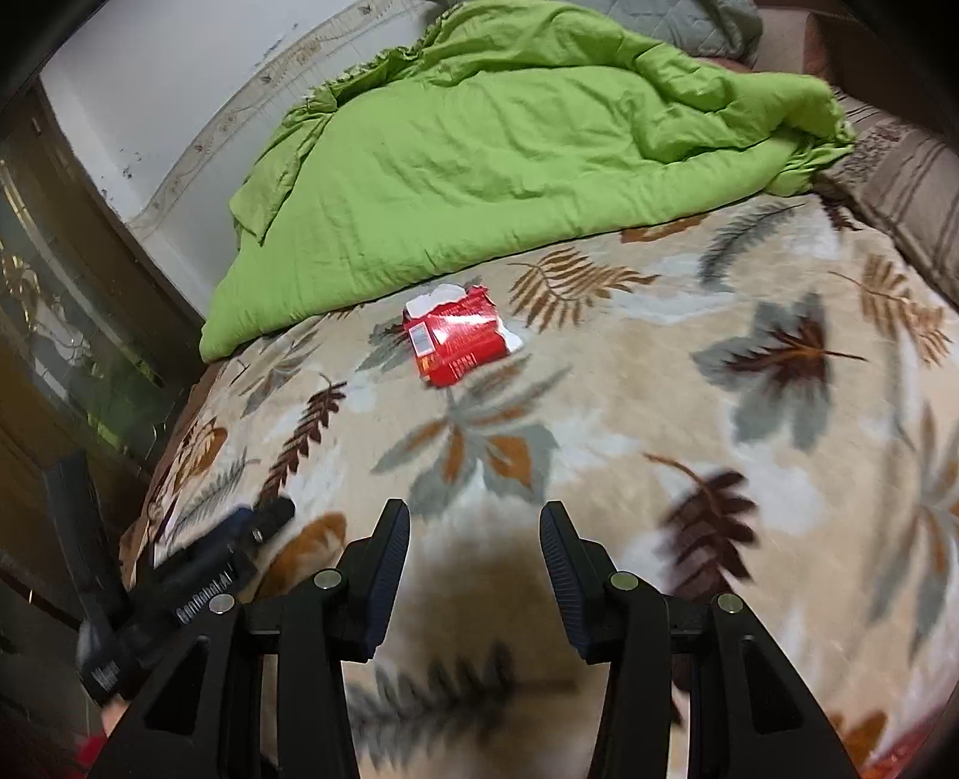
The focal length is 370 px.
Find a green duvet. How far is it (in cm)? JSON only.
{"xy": [531, 123], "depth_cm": 40.5}
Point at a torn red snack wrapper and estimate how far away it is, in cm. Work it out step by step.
Position in the image: (454, 328)
Opposite edges: (414, 351), (495, 308)
Apparent span = √((495 − 414)² + (351 − 308)²) = 92 px
Real span ≈ 8.2 cm
Distance from the camera = focal length × real span / apparent span = 370 × 8.2 / 92 = 33.0 cm
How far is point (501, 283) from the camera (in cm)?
39.3
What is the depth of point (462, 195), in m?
0.457
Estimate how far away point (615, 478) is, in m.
0.205
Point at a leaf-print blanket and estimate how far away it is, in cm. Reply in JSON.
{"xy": [730, 390], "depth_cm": 20.2}
